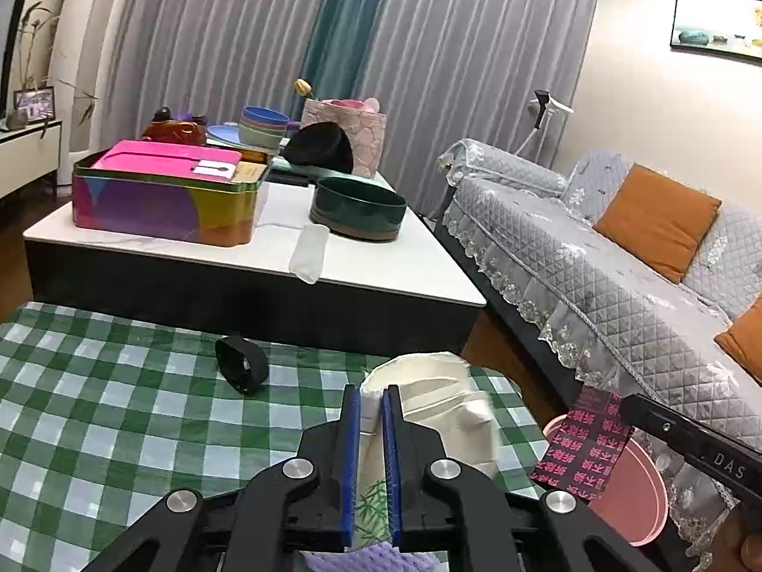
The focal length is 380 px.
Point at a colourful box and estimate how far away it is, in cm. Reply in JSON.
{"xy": [140, 186], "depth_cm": 34.7}
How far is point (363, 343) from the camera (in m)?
0.458
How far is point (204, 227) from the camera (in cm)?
38.7
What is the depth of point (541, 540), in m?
0.060
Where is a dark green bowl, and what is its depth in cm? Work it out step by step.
Pixel: (350, 206)
Opposite edges: (313, 198), (403, 218)
Size in the image = √((403 − 313)² + (218 − 198)²) = 92 px
Actual size ≈ 13.4 cm
Depth = focal length × actual size / size in the image = 380 × 13.4 / 92 = 55.3 cm
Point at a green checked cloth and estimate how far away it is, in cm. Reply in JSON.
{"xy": [80, 417], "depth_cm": 25.9}
